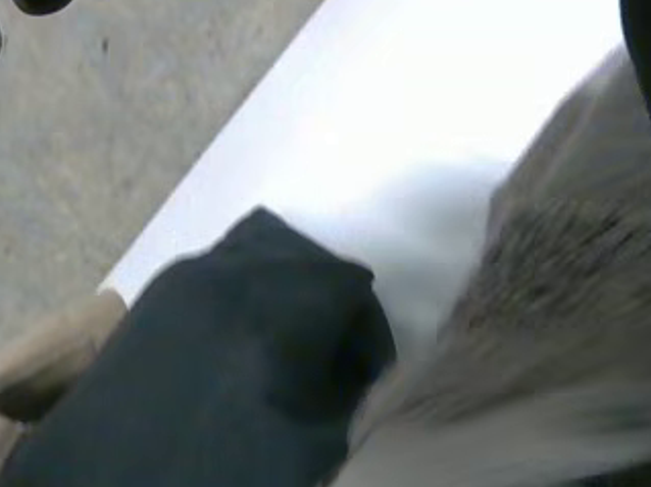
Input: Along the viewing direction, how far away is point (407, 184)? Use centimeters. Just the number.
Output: 28.3
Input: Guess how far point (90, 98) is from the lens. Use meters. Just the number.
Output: 0.543
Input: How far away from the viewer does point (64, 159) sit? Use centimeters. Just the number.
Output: 54.8
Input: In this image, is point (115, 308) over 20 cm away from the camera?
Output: Yes
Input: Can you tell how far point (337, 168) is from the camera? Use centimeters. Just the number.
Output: 34.3
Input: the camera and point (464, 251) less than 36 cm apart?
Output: Yes
